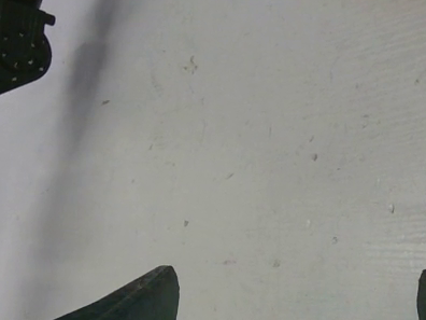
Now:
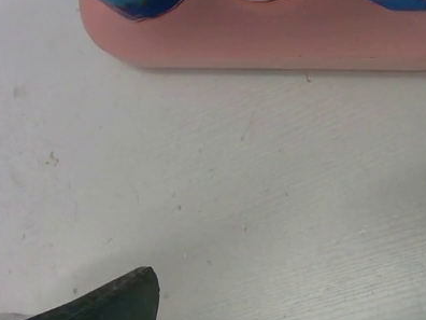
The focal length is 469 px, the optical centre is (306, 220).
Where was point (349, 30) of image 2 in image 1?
out of view
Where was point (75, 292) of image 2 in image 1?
[186, 225]
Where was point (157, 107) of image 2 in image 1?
[316, 17]
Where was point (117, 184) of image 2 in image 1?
[251, 110]
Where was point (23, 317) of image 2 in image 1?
[133, 235]
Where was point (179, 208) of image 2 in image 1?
[314, 158]
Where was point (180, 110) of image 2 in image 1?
[343, 26]
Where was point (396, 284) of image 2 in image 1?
out of view
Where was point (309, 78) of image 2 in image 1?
out of view
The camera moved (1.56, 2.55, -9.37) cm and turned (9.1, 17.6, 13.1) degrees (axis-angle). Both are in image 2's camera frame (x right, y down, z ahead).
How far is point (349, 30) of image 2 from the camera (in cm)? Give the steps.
Match in image 1: out of view, so can't triangulate
Depth by eye ≈ 30.2 cm
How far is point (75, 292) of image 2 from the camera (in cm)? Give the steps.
Match in image 1: (186, 225)
Lens distortion: small
Corrected for the turn = (186, 225) rotated by (-9.1, -17.6, -13.1) degrees = (25, 356)
Disparity in y = 356 − 292 = 64 px
Pixels from centre = 356 − 220 = 136 px
Depth = (focal length × move down − pixels from centre × move ahead) ÷ disparity = (469 × 2.55 − 136 × (-9.37)) ÷ 64 = (1195.95 − (-1274.32)) ÷ 64 = 2470.27 ÷ 64 = 38.6 cm
